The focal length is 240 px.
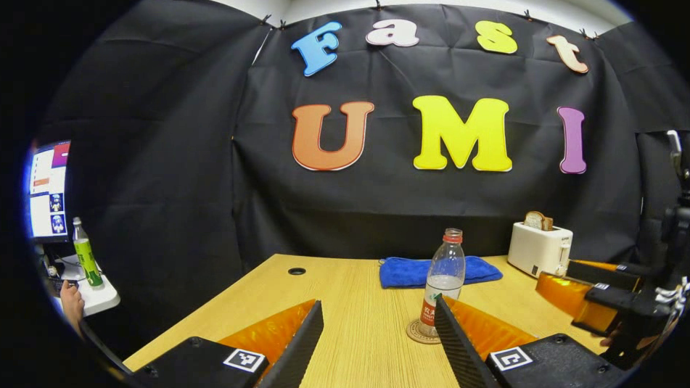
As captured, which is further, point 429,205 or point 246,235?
point 246,235

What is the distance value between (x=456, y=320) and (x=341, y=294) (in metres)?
0.443

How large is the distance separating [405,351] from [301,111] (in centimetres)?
86.5

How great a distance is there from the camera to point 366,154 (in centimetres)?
75.0

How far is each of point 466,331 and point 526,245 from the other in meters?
0.643

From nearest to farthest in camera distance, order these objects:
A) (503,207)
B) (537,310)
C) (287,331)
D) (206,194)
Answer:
(287,331), (537,310), (503,207), (206,194)

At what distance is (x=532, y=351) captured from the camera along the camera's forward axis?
0.047 metres

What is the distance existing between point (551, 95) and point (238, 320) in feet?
3.892

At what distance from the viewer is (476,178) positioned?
651 millimetres

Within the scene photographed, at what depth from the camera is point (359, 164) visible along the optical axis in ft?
2.465

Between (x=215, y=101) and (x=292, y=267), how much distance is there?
0.745 meters

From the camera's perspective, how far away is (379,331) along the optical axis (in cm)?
33.6

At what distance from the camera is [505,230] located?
2.085 ft

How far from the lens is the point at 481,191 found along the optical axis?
645 millimetres

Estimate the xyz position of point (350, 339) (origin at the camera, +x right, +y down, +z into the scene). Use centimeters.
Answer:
(-0.1, 27.5, 31.4)

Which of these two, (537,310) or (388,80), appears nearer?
(537,310)

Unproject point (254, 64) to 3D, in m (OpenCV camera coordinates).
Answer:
(-0.450, -0.681, 0.854)

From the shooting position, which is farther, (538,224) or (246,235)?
(246,235)

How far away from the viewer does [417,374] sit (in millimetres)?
210

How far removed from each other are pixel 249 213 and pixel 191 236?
0.252 m

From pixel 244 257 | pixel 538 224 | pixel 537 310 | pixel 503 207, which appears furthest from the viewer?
pixel 244 257

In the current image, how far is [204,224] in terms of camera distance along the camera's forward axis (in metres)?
0.701

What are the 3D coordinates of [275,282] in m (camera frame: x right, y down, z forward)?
(-0.191, 0.257, 0.545)
